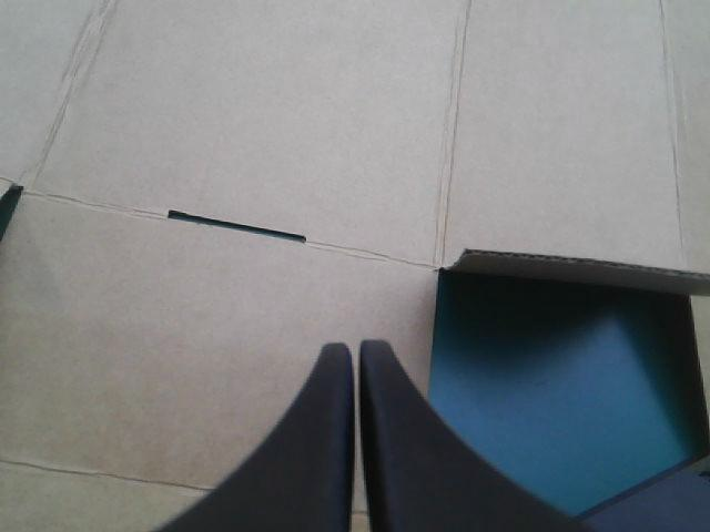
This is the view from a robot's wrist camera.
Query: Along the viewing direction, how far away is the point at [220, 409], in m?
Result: 0.250 meters
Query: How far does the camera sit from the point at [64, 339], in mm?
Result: 249 millimeters
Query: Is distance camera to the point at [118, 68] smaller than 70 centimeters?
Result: Yes
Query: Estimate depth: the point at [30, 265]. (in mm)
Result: 256 millimeters
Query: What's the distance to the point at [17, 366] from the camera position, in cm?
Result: 24.3 centimeters
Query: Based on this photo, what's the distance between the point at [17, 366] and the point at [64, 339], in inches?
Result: 0.8 inches
